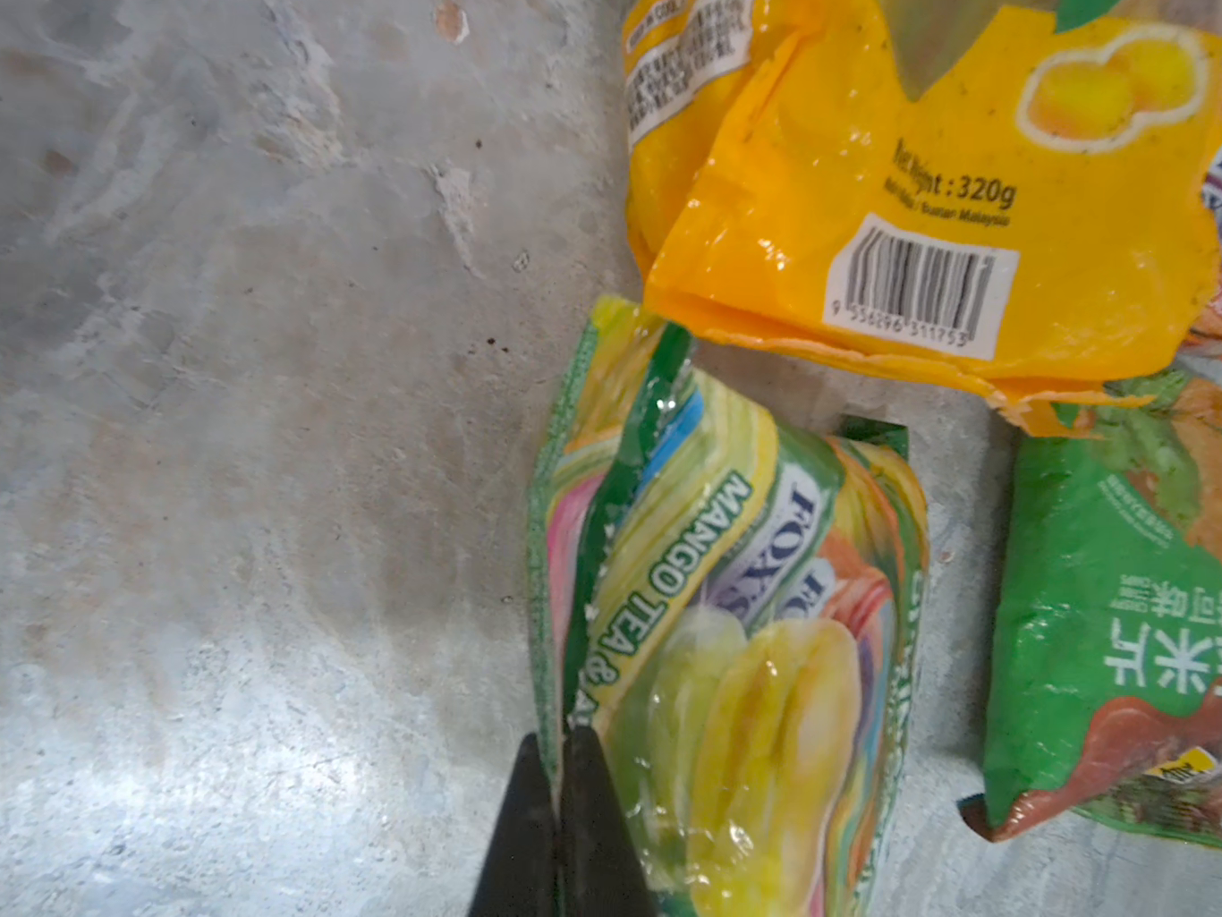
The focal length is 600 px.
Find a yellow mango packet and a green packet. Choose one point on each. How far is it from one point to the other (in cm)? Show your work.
Yellow mango packet: at (914, 195), depth ~ 13.3 cm
Green packet: at (729, 539), depth ~ 9.9 cm
Gap in the image plane ~ 8.2 cm
Depth gap = 13.3 - 9.9 = 3.4 cm
Straight-line distance = sqrt(gap in the image plane**2 + depth gap**2) = sqrt(8.2**2 + 3.4**2) = 8.9 cm
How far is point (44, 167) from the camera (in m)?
0.12
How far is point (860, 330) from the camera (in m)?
0.13
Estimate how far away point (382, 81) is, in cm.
13.7
